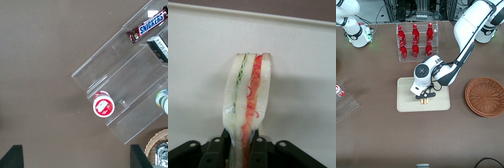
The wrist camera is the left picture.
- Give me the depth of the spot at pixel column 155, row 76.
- 61.5 cm
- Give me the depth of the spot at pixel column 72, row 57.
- 61.9 cm
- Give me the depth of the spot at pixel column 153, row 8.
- 57.3 cm
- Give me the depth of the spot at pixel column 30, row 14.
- 59.9 cm
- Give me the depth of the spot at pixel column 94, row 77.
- 62.7 cm
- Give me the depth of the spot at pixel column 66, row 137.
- 66.7 cm
